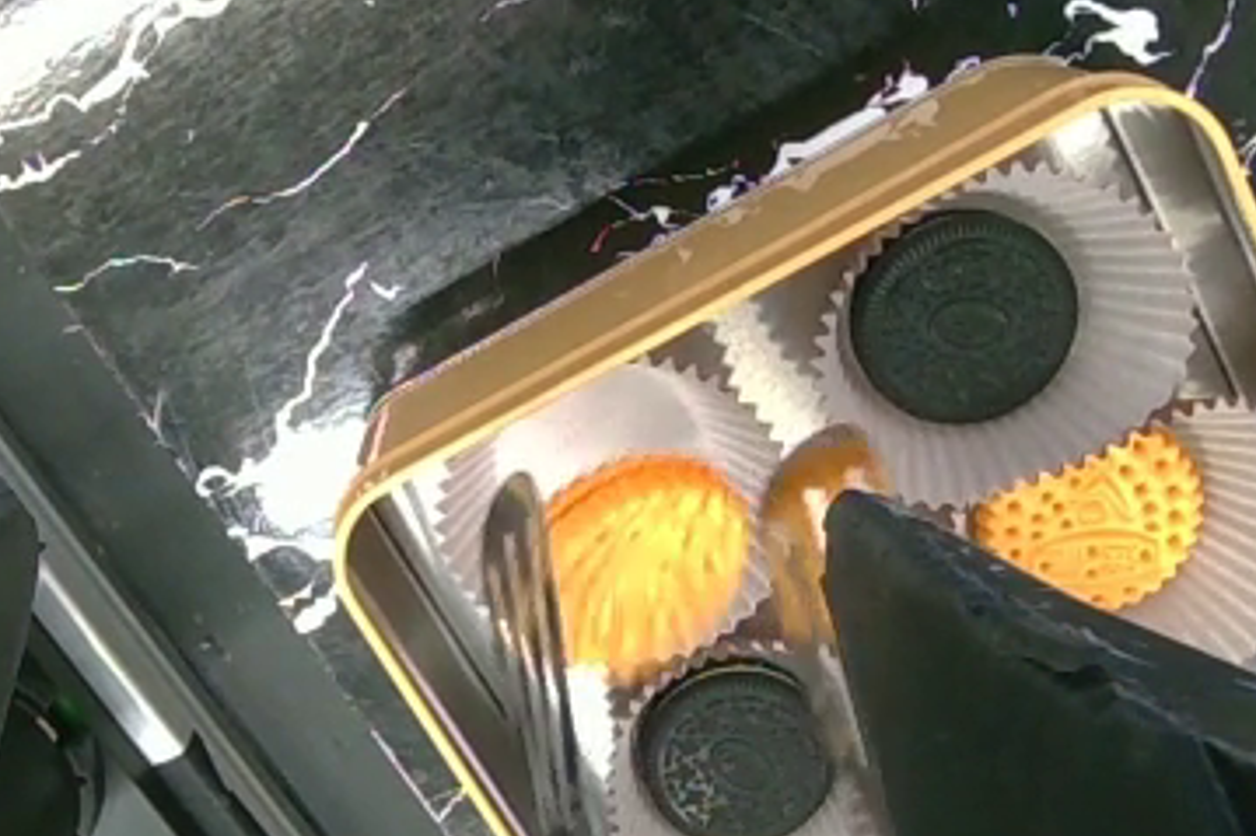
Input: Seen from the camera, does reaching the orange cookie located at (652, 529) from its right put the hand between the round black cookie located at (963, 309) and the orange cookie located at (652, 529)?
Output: yes
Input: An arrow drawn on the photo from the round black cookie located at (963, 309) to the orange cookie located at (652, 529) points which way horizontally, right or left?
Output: left
